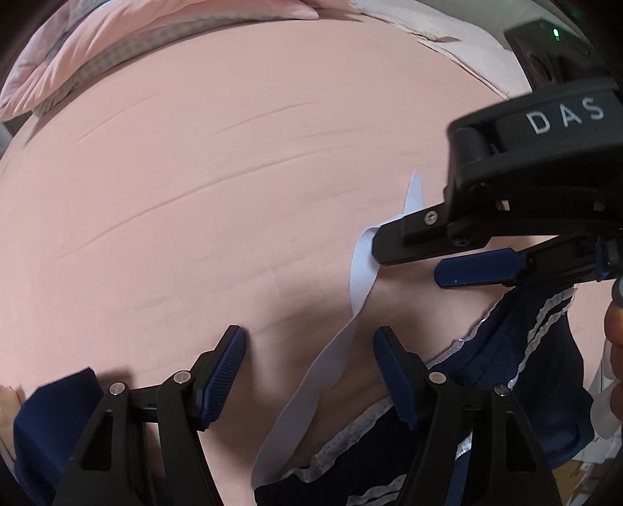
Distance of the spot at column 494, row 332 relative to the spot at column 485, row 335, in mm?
9 millimetres
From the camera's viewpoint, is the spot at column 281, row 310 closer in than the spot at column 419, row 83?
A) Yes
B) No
A
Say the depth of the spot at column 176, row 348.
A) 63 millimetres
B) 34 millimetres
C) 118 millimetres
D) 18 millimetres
C
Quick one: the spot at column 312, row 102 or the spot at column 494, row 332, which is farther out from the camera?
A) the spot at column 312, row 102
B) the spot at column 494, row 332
A
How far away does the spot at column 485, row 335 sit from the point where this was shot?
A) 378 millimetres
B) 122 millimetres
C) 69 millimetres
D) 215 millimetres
B
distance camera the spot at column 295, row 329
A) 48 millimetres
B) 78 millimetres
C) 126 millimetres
C
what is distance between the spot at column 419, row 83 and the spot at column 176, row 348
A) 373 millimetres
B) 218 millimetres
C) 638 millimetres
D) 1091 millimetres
A
